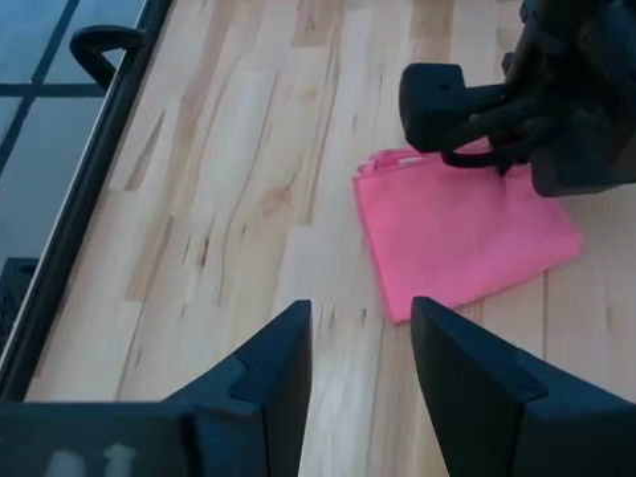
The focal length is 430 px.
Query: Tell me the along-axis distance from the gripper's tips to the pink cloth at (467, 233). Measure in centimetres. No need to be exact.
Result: 24
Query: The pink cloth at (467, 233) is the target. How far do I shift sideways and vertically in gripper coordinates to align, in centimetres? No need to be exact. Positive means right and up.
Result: (11, -6)
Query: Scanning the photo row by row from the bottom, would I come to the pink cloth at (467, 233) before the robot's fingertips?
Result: no
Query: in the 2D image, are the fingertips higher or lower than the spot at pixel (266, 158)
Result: lower
